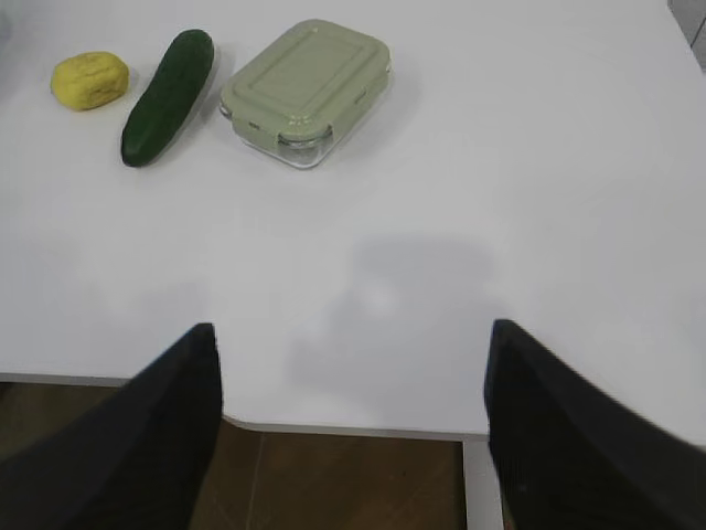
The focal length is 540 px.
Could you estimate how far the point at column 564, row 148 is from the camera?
around 18.5 inches
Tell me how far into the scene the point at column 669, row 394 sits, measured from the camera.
around 13.6 inches
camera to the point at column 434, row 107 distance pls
around 19.9 inches
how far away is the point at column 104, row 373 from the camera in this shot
around 14.2 inches
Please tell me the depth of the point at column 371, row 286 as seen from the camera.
around 15.5 inches
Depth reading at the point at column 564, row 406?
around 3.3 inches
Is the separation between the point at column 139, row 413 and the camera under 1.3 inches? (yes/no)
no
